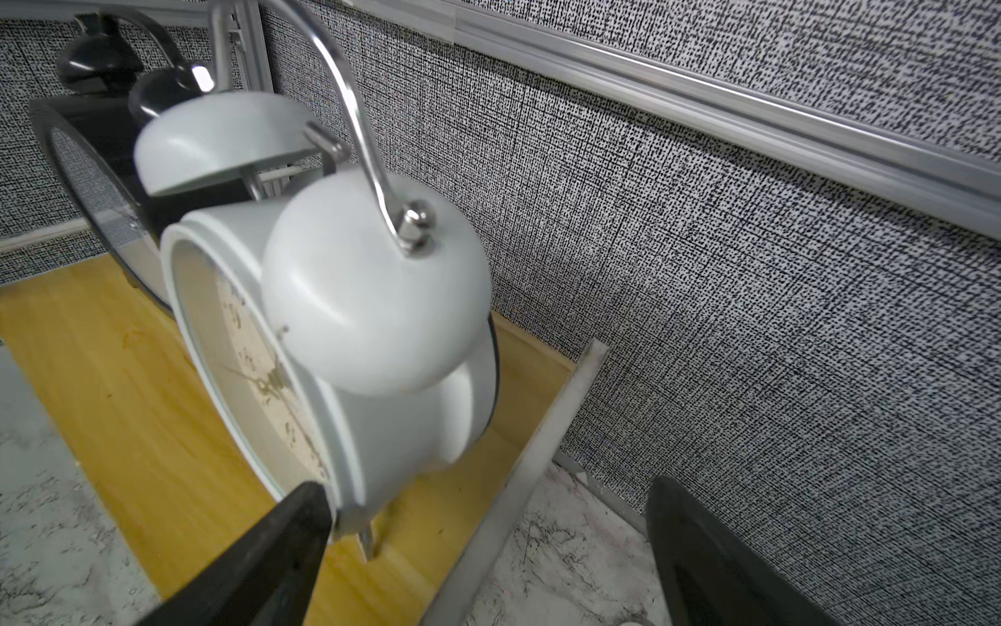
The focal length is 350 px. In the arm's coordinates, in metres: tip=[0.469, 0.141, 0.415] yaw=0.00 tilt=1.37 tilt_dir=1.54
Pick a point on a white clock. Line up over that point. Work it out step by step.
White clock: pixel (328, 290)
Going straight down, the gripper lands at: (466, 561)
Offset right in the picture ≈ -0.041 m
Offset up in the picture ≈ 0.009 m
Picture right, in the arm's axes = (cos(yaw), sin(yaw)) = (cos(0.00), sin(0.00)) = (1.000, 0.000)
Picture up, in the arm's axes = (-sin(yaw), cos(yaw)) = (0.000, 1.000)
Move = offset right · picture right + offset up · picture up = -0.041 · (1.000, 0.000) + 0.009 · (0.000, 1.000) = (-0.041, 0.009) m
New position = tip + move = (0.469, 0.141) + (-0.041, 0.009) = (0.428, 0.150) m
Distance to move = √((-0.041)² + 0.009²) = 0.042 m
Lined up before moving (within 0.02 m)? 0.042 ≥ 0.02, so no
